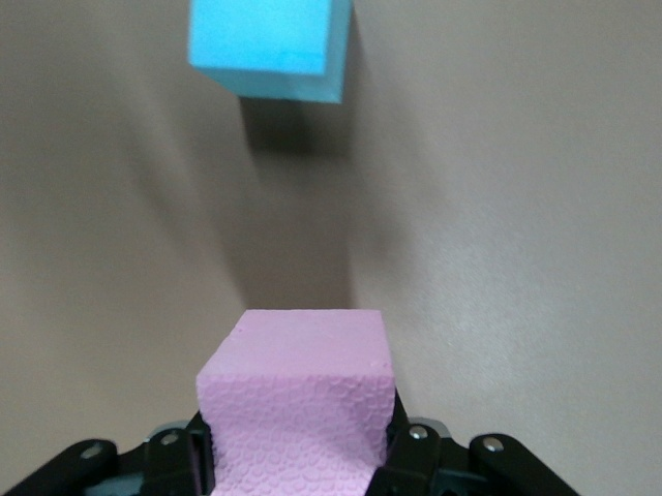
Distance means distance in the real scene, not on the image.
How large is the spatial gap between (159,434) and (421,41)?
0.714ft

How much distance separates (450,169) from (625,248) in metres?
0.105

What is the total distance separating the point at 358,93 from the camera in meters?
0.224

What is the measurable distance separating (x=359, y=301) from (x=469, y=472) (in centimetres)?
14.2

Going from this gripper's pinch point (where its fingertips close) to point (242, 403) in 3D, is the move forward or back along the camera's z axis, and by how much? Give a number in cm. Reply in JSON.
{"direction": "back", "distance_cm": 4.8}

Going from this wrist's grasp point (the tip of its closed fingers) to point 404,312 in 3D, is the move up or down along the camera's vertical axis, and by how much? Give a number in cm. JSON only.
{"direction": "up", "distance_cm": 2.2}

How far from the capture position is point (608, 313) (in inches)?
8.83

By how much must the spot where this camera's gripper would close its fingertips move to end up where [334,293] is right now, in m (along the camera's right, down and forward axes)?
(0.012, -0.033, 0.079)

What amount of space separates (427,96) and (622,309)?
0.162 meters

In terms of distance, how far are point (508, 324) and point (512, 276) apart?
2.9 cm

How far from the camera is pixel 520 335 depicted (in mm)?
232

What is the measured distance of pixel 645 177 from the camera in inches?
8.33

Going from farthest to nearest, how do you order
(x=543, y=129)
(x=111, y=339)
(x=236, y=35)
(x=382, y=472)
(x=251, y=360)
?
(x=111, y=339) → (x=543, y=129) → (x=236, y=35) → (x=251, y=360) → (x=382, y=472)

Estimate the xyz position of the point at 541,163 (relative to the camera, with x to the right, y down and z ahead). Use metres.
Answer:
(0.114, -0.047, 0.217)

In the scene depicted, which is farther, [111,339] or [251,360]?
[111,339]

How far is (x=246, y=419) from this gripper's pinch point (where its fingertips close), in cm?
5.1

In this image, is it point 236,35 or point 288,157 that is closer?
point 236,35

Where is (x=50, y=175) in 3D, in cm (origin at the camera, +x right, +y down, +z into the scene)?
(-18.2, -4.8, 25.5)

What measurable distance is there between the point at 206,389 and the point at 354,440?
4.6 centimetres

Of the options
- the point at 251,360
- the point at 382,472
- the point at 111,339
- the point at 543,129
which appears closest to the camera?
the point at 382,472

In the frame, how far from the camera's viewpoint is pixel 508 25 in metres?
0.209

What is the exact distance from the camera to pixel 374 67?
8.68 inches

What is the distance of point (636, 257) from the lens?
0.715 ft

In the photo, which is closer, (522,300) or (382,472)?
(382,472)

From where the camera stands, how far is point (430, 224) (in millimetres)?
229

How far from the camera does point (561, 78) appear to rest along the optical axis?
0.209 metres

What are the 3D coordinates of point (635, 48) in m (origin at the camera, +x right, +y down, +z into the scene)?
(0.155, -0.103, 0.203)
